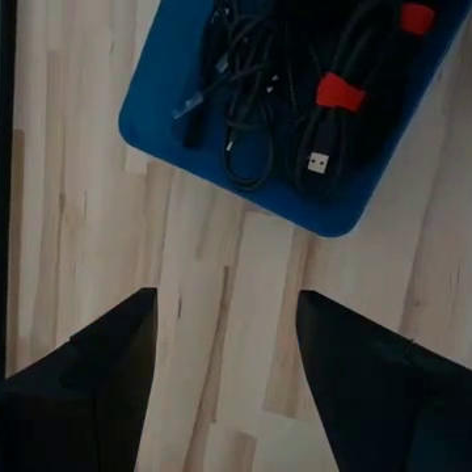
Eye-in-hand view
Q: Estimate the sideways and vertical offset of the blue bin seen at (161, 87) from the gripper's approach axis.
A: 3.7 cm left and 5.5 cm up
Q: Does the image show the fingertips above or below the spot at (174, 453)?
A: above
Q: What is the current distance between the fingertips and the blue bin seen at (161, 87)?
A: roughly 26.3 cm
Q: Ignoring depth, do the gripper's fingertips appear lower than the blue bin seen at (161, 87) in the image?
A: yes
